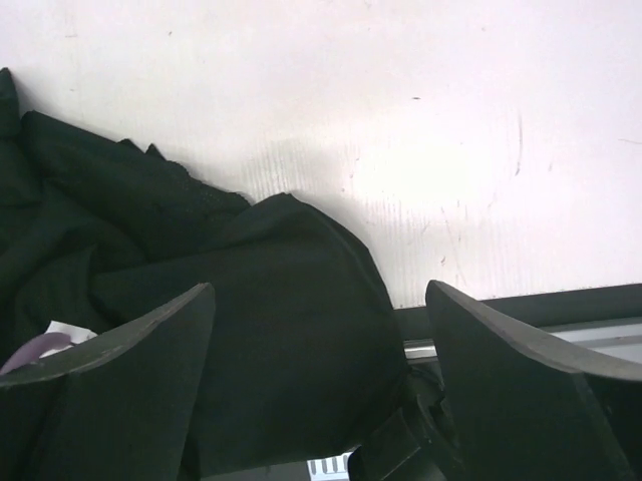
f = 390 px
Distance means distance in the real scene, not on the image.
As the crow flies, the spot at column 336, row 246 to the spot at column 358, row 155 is 8.1 centimetres.
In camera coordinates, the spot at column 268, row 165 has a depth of 33.6 centimetres.
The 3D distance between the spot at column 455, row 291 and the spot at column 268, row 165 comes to 24.2 centimetres.
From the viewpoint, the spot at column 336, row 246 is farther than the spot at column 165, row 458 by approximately 21.5 centimetres.
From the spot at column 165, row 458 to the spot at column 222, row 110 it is 28.7 centimetres.
